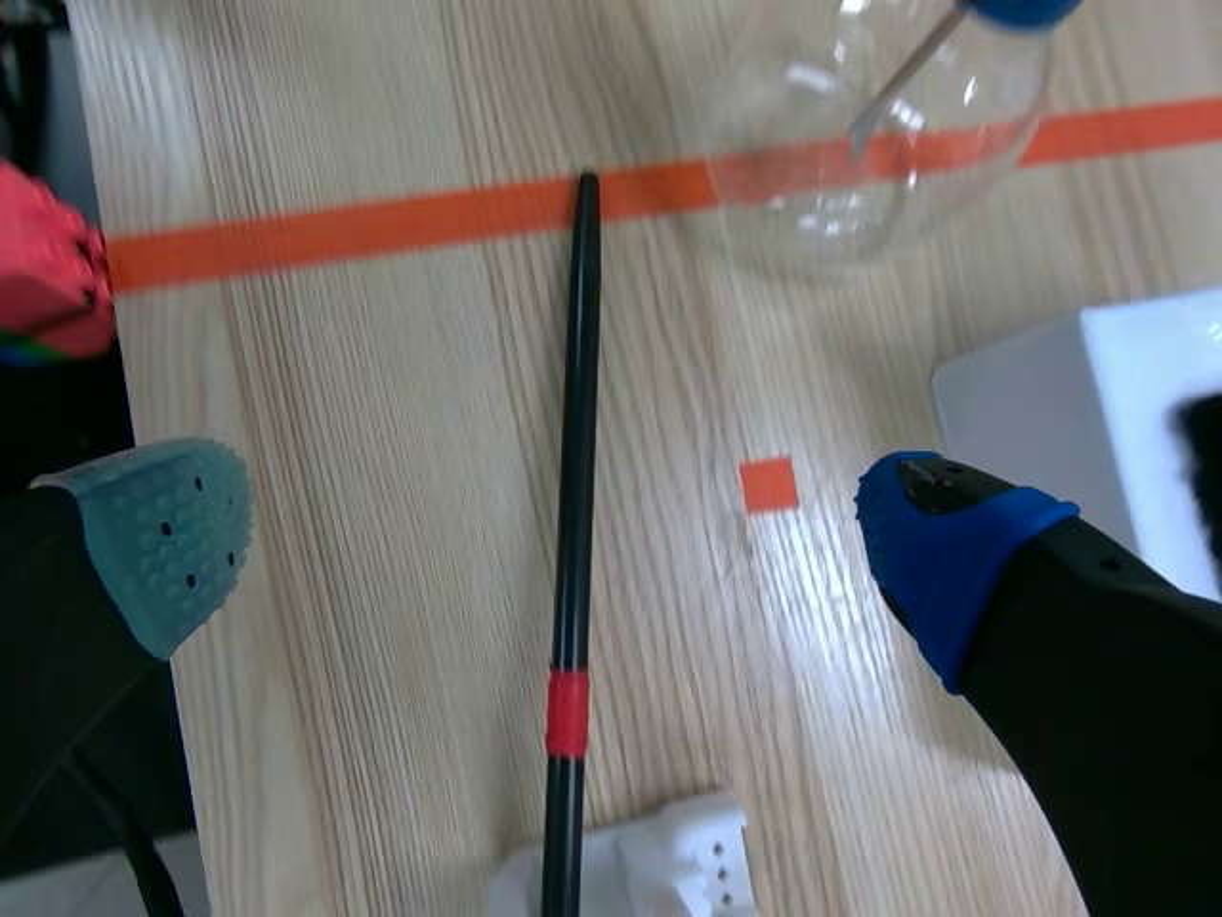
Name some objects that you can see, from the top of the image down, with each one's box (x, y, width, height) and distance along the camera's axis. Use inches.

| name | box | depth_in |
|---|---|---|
| clear glass jar | [705, 0, 370, 266] | 10.8 |
| red plastic object | [0, 162, 115, 197] | 8.7 |
| black stick | [542, 174, 59, 743] | 9.3 |
| white box | [934, 290, 288, 310] | 8.4 |
| red plastic object | [739, 457, 61, 57] | 10.6 |
| white plastic part | [489, 795, 269, 122] | 9.0 |

